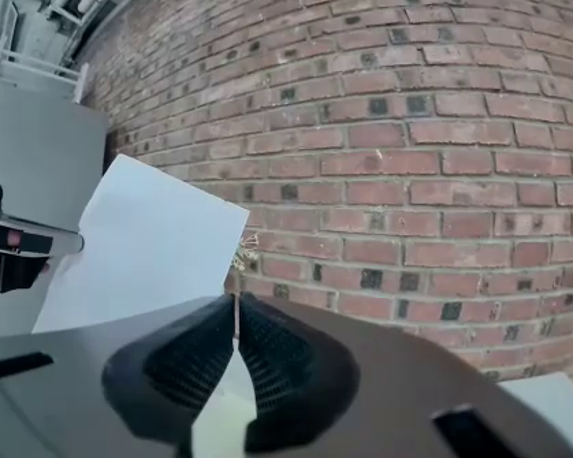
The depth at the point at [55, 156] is 16 in.
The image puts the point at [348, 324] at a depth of 4 in.
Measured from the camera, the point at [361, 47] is 14 in away.
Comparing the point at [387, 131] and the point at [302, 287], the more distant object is the point at [302, 287].
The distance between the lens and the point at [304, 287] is 19 in.
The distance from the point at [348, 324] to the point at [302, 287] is 16 in.
